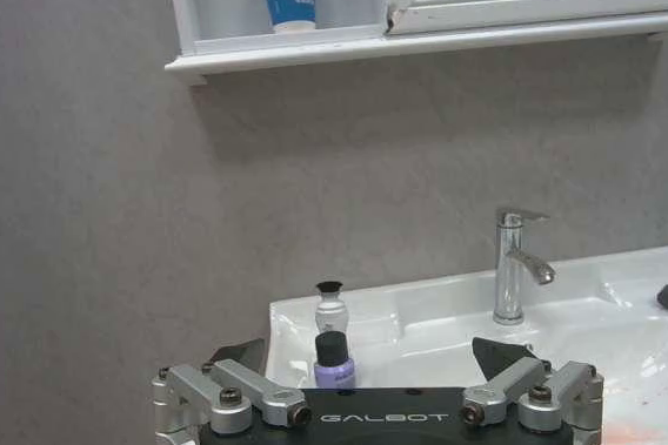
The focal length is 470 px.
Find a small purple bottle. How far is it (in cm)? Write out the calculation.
Pixel: (334, 368)
Edges: (316, 360), (352, 360)
Span in the image = 352 - 316 = 36 px
Actual span ≈ 3.9 cm
Distance from the camera = focal length × actual span / span in the image = 470 × 3.9 / 36 = 50.9 cm
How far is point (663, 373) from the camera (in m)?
0.71
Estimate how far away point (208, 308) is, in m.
0.80
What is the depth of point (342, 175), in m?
0.77
